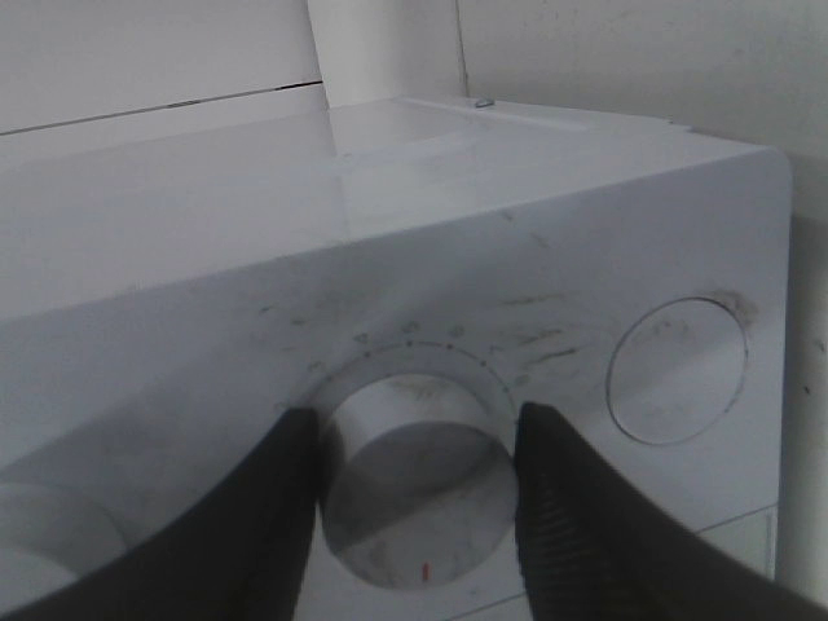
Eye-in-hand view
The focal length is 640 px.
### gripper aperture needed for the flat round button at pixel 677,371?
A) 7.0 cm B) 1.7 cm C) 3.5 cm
C) 3.5 cm

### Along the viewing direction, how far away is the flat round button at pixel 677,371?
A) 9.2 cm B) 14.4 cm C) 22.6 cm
B) 14.4 cm

